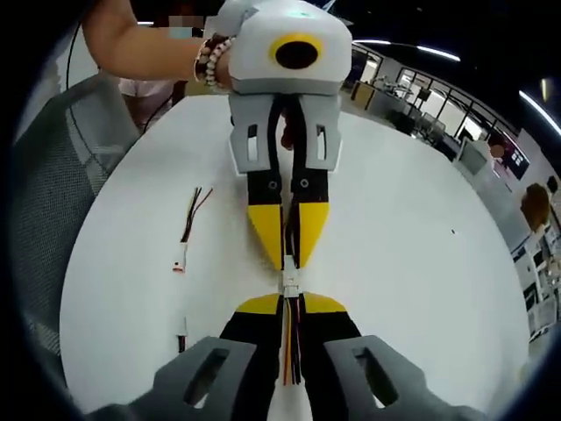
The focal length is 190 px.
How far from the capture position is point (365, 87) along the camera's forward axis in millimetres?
3822

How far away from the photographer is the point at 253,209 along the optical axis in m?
0.12

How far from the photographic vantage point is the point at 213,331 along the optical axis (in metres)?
0.11

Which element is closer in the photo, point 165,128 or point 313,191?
point 313,191

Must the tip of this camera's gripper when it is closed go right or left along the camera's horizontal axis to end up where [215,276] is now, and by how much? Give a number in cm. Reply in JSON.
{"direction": "left", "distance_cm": 7.1}

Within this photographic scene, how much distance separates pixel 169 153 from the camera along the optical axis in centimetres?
23.2

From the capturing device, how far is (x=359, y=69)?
160.43 inches

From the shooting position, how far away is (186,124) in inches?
11.78

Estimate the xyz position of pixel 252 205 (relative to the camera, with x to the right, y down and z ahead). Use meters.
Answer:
(-0.023, -0.006, 0.120)

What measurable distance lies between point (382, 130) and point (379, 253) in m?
0.54

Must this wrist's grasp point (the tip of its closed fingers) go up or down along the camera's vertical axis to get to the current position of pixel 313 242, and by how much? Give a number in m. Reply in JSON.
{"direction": "up", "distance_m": 0.036}

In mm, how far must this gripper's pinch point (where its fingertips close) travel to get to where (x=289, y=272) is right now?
17

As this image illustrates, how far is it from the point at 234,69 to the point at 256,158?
6.3cm

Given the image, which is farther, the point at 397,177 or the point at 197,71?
the point at 397,177

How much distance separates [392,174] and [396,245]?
183 millimetres

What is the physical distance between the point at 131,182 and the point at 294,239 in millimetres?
226

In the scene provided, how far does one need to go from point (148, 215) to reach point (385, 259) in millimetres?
266

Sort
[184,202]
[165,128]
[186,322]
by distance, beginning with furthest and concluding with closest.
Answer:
[165,128]
[184,202]
[186,322]

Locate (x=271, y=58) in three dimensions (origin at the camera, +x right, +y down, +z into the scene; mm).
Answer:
(-9, -90, 79)

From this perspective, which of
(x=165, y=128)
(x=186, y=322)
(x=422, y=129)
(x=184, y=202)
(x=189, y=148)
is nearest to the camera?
(x=186, y=322)

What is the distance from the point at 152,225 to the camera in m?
0.15

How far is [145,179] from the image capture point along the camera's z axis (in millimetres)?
191

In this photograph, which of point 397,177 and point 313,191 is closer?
point 313,191

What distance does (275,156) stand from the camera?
126 mm

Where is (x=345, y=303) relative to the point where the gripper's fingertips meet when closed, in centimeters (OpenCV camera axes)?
(4.1, 2.3, 1.8)

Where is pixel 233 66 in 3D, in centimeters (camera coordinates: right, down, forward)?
(-3.3, -9.1, 8.4)

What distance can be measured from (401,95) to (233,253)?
615.6cm
